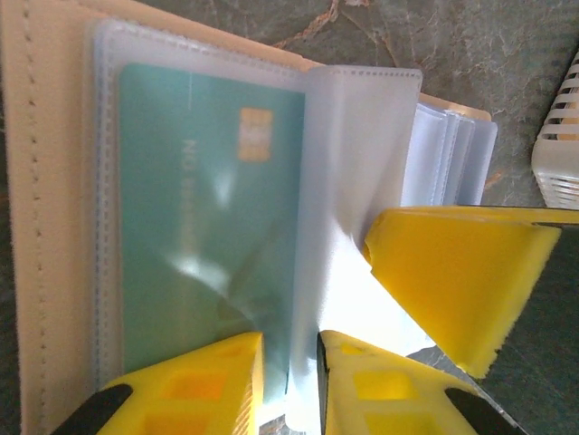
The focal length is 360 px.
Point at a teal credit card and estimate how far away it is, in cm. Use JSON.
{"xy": [210, 158], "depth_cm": 7.5}
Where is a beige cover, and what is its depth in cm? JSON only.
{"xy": [42, 31], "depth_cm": 5.6}
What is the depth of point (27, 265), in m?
0.061
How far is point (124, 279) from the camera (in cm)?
6.9
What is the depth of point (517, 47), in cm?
16.0
